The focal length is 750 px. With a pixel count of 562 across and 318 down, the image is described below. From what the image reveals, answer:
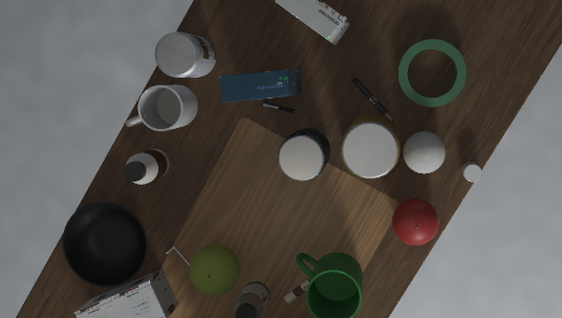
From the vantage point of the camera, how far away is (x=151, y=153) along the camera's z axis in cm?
118.4

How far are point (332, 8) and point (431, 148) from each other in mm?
272

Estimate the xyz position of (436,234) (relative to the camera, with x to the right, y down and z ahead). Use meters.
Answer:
(0.250, 0.121, 1.195)

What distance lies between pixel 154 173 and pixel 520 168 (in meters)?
1.227

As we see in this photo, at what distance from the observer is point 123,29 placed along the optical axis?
2142 mm

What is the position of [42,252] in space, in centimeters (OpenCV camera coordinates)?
(-69.7, 27.3, 224.4)

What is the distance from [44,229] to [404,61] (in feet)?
4.728

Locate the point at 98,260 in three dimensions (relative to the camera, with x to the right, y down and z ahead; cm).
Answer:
(-30.2, 16.8, 126.2)

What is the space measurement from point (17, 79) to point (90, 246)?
1097mm

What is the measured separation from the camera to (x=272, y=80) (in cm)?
102.2

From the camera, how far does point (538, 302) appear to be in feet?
6.813

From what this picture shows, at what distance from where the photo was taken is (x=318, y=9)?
0.998 metres

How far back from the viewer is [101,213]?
1250 millimetres

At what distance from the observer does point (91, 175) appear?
220.0 centimetres

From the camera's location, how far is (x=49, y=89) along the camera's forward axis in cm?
218.8

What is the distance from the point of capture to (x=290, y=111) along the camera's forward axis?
1.195 meters
